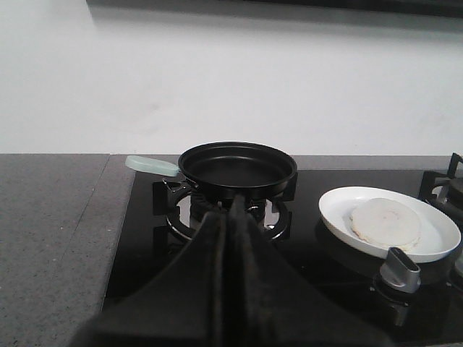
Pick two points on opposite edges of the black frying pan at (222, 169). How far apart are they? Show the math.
True size ≈ 20.3 cm
Opposite edges: (141, 170), (296, 170)
Apparent size = 296 − 141 = 155 px
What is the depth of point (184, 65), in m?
0.695
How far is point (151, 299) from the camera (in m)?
0.064
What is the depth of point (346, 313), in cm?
6.4
